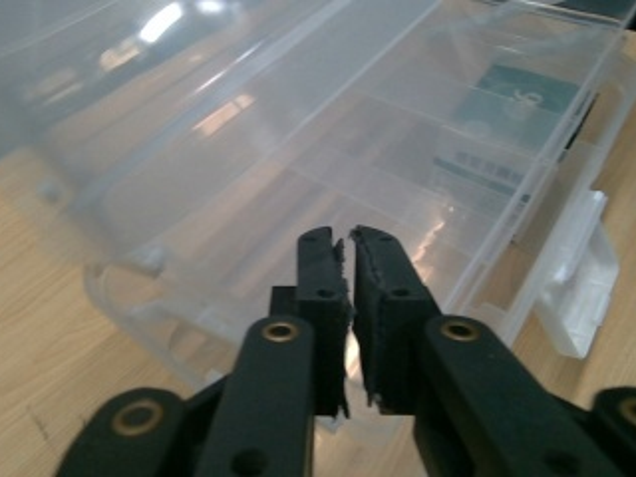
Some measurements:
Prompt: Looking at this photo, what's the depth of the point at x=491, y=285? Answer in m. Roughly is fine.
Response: 0.30 metres.

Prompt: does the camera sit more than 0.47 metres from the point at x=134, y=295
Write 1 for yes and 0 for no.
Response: 0

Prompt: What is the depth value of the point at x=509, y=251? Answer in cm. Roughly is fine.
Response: 32 centimetres.

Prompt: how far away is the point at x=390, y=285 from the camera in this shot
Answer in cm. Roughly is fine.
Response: 8 centimetres.

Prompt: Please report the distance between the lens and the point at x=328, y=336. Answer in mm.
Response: 81 millimetres.

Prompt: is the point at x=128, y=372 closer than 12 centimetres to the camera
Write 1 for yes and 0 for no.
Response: 0

